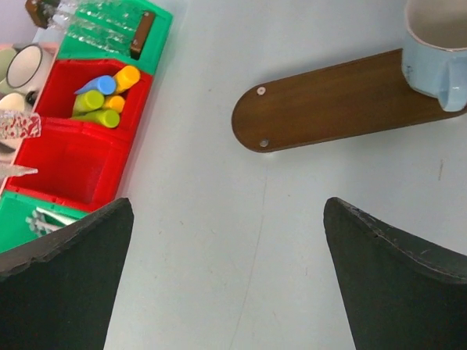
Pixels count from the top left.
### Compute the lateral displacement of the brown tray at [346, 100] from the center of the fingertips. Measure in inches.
5.8 inches right.

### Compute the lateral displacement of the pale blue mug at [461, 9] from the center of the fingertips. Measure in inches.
8.7 inches right.

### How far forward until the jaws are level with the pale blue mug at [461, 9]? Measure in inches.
9.1 inches.

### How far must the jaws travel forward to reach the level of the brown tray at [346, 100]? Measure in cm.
24.3 centimeters.

